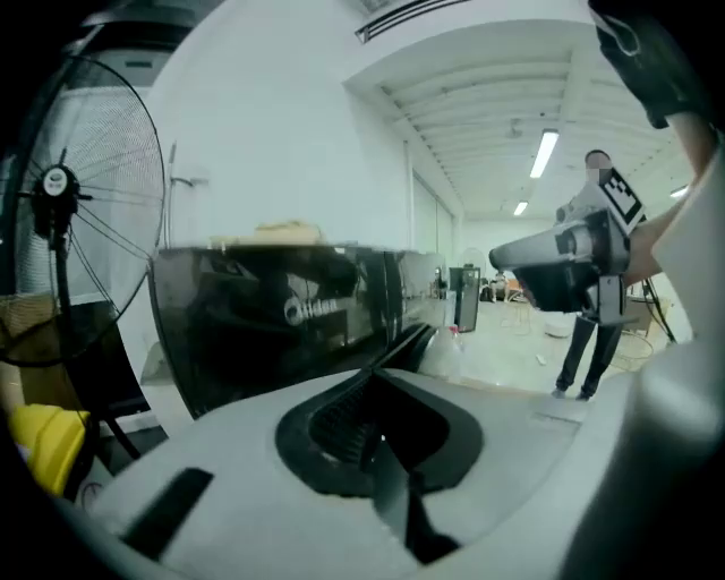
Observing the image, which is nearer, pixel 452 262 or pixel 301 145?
pixel 301 145

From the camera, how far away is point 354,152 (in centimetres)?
113.1

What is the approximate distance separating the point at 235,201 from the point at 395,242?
1451 mm

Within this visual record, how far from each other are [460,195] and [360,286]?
4.852m

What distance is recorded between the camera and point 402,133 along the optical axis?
1650 millimetres

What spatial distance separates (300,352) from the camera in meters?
0.125

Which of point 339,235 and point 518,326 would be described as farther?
point 518,326

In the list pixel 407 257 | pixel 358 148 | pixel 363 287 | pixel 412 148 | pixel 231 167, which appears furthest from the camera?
pixel 412 148

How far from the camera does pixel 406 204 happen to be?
1869 mm

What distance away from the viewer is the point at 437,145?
2005mm

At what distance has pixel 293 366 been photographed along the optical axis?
0.393 ft

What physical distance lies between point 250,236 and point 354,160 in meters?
0.981

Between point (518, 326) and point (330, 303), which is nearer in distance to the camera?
point (330, 303)

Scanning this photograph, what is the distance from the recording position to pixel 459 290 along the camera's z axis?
2.479m

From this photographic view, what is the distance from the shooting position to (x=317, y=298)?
0.137 meters

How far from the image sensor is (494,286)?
14.493 ft

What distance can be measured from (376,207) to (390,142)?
34.48 inches

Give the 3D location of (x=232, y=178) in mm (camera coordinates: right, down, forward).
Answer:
(-602, -493, 580)

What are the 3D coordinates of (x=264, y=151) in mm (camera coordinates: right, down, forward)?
(-513, -691, 655)

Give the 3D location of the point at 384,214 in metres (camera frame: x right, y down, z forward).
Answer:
(0.176, -0.683, 1.530)

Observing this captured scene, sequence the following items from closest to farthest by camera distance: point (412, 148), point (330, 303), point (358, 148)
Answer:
point (330, 303) → point (358, 148) → point (412, 148)

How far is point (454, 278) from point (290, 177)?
101.38 inches
